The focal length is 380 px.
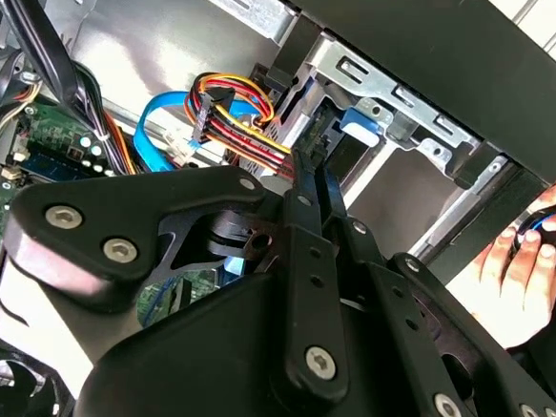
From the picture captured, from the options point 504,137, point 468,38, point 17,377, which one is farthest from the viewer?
point 17,377

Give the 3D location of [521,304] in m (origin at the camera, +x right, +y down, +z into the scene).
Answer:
(0.246, 0.097, 0.377)

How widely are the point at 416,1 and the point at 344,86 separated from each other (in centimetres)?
3.5

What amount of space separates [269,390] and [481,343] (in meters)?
0.063

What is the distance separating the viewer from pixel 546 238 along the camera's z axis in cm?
35.7

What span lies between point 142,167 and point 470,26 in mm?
210

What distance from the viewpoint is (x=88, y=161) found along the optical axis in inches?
11.59

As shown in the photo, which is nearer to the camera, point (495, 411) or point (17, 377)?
point (495, 411)

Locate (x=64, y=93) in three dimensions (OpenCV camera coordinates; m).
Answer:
(-0.108, -0.058, 0.189)

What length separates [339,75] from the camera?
135 mm

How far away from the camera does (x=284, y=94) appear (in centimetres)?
21.6

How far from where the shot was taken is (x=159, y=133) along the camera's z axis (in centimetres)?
30.6

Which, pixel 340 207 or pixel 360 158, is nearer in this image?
pixel 340 207

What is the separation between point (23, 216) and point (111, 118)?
19.4 cm

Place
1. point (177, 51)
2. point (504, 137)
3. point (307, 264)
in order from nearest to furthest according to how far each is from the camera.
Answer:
point (307, 264)
point (504, 137)
point (177, 51)

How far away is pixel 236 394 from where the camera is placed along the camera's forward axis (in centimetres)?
6.3

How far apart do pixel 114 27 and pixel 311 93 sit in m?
0.182

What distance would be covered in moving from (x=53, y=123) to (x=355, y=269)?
10.85 inches

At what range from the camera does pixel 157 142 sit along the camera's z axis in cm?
28.7

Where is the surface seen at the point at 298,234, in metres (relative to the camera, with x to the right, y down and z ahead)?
(0.005, 0.007, 0.100)

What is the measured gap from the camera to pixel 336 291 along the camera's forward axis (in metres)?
0.087

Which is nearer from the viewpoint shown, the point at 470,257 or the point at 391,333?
the point at 391,333

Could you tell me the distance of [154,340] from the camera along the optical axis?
6.5 centimetres
